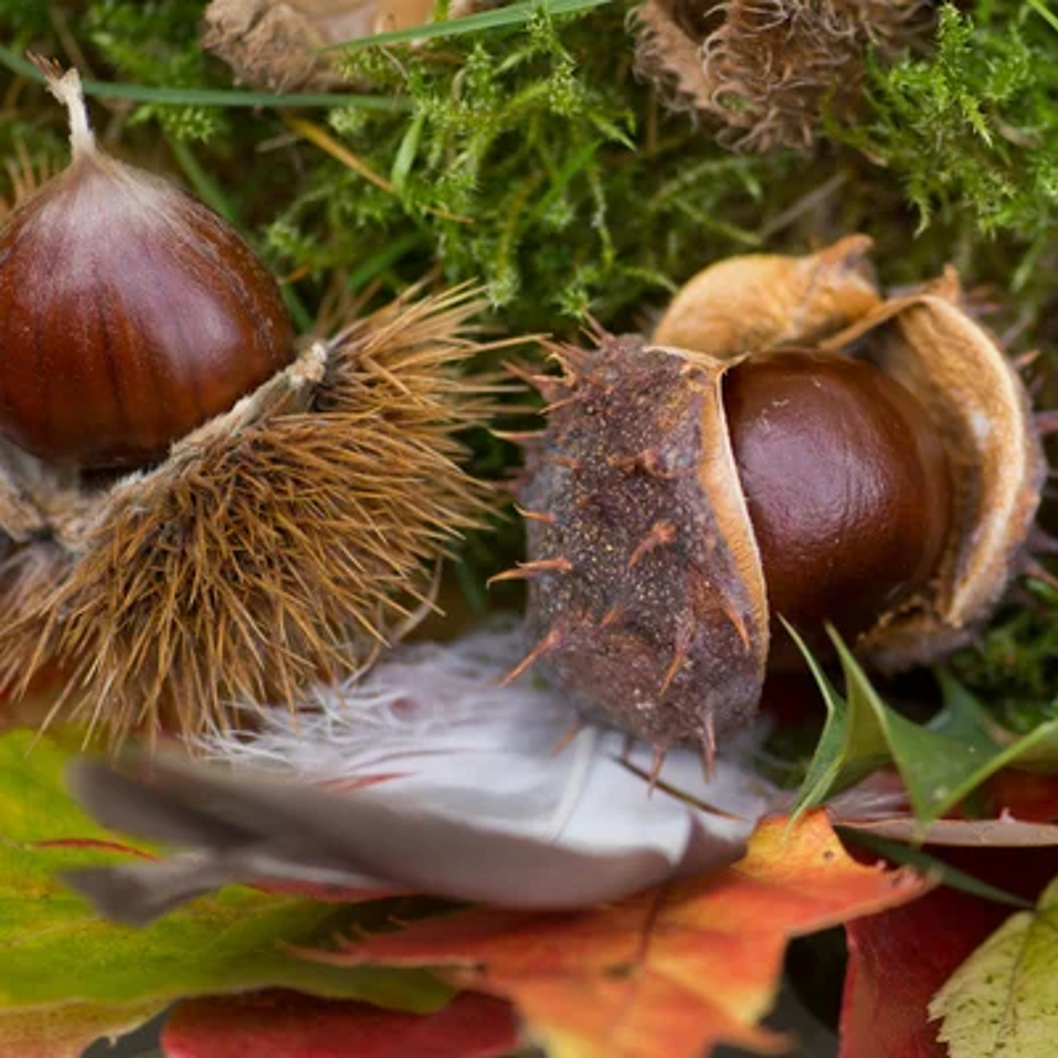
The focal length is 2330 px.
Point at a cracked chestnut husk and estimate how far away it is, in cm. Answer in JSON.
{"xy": [773, 490], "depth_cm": 22.0}
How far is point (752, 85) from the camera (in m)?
0.234
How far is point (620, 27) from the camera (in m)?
0.245
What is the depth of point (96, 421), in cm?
21.9
